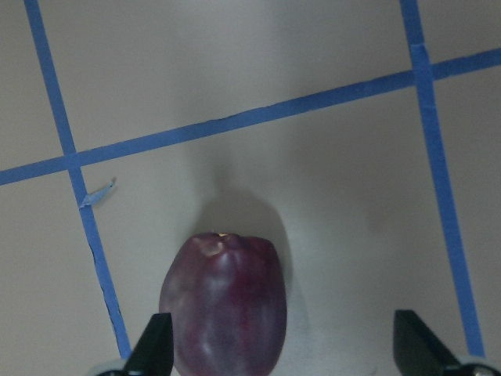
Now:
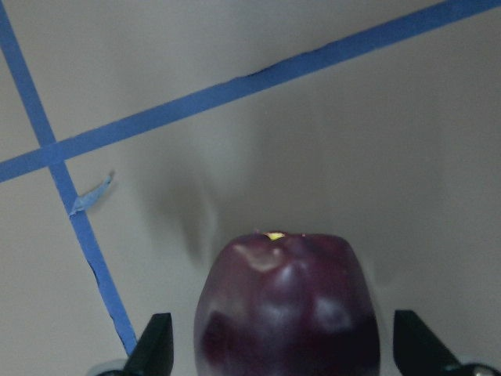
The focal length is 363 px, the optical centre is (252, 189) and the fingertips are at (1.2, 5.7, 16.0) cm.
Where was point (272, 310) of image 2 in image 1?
[211, 285]
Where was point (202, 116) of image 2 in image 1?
[184, 144]
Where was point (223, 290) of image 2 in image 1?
[184, 270]
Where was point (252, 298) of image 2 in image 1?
[199, 275]
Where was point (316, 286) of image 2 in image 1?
[244, 270]
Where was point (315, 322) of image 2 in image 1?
[241, 297]
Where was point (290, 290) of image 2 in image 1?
[224, 270]
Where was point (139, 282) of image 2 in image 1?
[125, 263]
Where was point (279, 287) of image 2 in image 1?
[217, 267]
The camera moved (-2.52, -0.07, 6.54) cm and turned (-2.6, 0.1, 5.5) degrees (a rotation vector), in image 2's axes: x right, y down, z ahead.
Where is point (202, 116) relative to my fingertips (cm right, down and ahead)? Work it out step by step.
Match in image 1: (184, 144)
Lens distortion: small
Without the rotation = (184, 144) rotated by (2.6, -0.1, -5.5) degrees = (178, 134)
Disparity in x = 178 - 202 = -24 px
Pixels from centre = 178 - 252 = -74 px
Depth = (focal length * move right - pixels from centre * move ahead) / disparity = (363 * (-2.52) - (-74) * 6.54) / (-24) = (-914.76 - (-483.96)) / (-24) = -430.8 / (-24) = 17.9 cm
Right of the camera = (x - centre x) * depth / focal length = (202 - 252) * 17.9 / 363 = -2.5 cm
Down from the camera = (y - centre y) * depth / focal length = (116 - 189) * 17.9 / 363 = -3.6 cm
Offset = (right, down, depth) - fingertips = (-2.5, -3.6, 17.9) - (1.2, 5.7, 16.0) = (-3.7, -9.3, 1.9) cm
Would closing now pinch that exact spot? no
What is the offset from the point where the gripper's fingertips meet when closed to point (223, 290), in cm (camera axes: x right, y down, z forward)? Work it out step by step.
Match in image 1: (184, 270)
Lens distortion: small
Without the rotation = (184, 270) rotated by (2.6, -0.1, -5.5) degrees = (191, 259)
Disparity in x = 191 - 223 = -32 px
Pixels from centre = 191 - 252 = -61 px
Depth = (focal length * move right - pixels from centre * move ahead) / disparity = (363 * (-2.52) - (-61) * 6.54) / (-32) = (-914.76 - (-398.94)) / (-32) = -515.82 / (-32) = 16.1 cm
Right of the camera = (x - centre x) * depth / focal length = (223 - 252) * 16.1 / 363 = -1.3 cm
Down from the camera = (y - centre y) * depth / focal length = (290 - 189) * 16.1 / 363 = 4.5 cm
Offset = (right, down, depth) - fingertips = (-1.3, 4.5, 16.1) - (1.2, 5.7, 16.0) = (-2.5, -1.2, 0.1) cm
Would closing now pinch that exact spot? maybe
